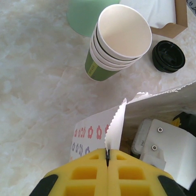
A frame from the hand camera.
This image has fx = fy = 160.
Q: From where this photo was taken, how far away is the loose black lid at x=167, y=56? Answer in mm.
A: 426 mm
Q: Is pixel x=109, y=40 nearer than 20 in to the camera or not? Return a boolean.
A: true
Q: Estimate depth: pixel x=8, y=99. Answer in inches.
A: 12.5 in
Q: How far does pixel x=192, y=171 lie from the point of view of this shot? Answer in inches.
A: 6.0 in
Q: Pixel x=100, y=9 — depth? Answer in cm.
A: 30.9 cm
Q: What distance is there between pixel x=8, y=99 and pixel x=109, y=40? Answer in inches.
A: 8.9 in
